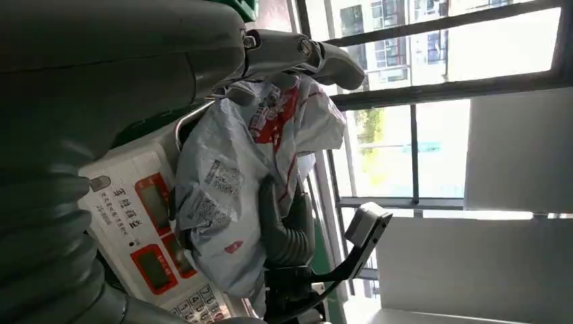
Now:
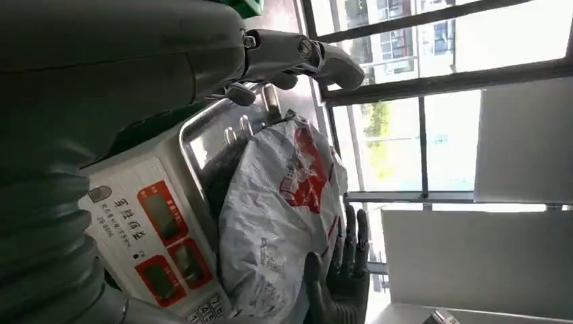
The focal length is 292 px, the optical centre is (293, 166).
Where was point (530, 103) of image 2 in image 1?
[518, 114]
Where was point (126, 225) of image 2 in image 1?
[123, 214]
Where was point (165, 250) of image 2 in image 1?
[160, 239]
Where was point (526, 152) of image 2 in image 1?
[514, 161]
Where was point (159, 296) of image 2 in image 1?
[152, 283]
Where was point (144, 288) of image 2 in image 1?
[138, 275]
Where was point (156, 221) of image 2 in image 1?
[151, 211]
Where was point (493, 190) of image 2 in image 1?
[484, 198]
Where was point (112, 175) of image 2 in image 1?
[111, 166]
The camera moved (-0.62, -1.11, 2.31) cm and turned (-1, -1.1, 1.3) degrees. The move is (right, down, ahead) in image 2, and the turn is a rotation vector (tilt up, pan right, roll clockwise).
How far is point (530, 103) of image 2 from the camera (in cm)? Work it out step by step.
Same point in image 1: (518, 114)
Lens distortion: small
With the camera's turn undone = (518, 114) rotated by (1, 1.1, -1.3) degrees = (527, 103)
Shift in x = 527 - 530 = -3 px, too small to triangulate
Estimated depth ≈ 170.5 cm
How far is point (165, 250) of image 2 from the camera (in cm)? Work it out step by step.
Same point in image 1: (160, 239)
Lens distortion: small
With the camera's turn undone = (160, 239) rotated by (1, 1.1, -1.3) degrees = (169, 236)
Shift in y = 236 - 250 = -14 px
Pixels from centre = 236 - 166 = 70 px
Depth = (focal length * move down - pixels from centre * move ahead) / shift = (292 * (-1.11) - 70 * 2.31) / (-14) = (-324.12 - 161.7) / (-14) = -485.82 / (-14) = 34.7 cm
